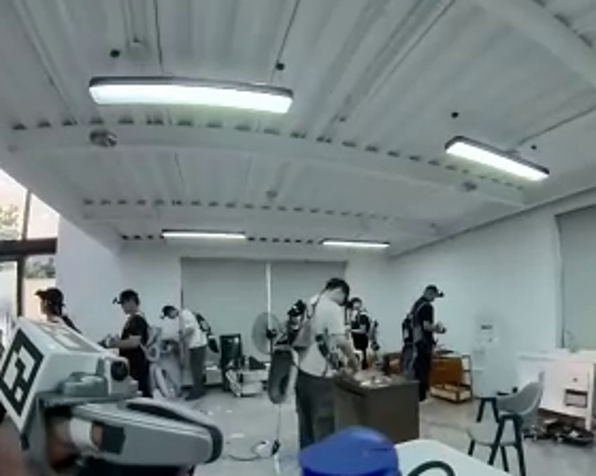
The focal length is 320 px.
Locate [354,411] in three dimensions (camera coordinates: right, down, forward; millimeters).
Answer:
(425, 1351, 2244)

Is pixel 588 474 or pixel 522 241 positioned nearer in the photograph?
pixel 588 474

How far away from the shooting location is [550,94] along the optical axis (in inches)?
80.85

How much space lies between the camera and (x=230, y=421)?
11.892 feet

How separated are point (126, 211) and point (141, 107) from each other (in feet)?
8.102

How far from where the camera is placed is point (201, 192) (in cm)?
438.3

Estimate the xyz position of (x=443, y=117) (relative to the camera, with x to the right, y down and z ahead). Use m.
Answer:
(1.192, -1.079, 2.630)

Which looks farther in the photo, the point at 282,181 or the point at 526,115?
the point at 282,181

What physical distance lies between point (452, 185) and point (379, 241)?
2.169 m

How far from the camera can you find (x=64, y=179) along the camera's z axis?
12.088ft

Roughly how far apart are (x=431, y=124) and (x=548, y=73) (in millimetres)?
1056

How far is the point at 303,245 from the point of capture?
575.4 cm

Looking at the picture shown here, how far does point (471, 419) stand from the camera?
303.3 cm

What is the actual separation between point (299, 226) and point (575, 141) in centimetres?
374.9

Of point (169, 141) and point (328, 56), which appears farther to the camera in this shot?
point (169, 141)

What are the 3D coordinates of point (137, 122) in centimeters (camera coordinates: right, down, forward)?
(-138.0, -104.2, 278.3)

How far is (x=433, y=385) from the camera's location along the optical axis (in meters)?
4.405

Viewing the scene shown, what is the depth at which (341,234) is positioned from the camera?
524.9cm

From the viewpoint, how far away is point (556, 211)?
3531 millimetres

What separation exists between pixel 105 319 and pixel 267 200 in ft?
12.610

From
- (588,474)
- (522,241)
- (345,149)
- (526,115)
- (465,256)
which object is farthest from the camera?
(465,256)

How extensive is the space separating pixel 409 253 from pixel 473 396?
2.972 meters

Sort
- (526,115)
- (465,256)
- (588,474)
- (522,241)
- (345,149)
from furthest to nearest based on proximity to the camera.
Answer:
(465,256)
(522,241)
(345,149)
(526,115)
(588,474)
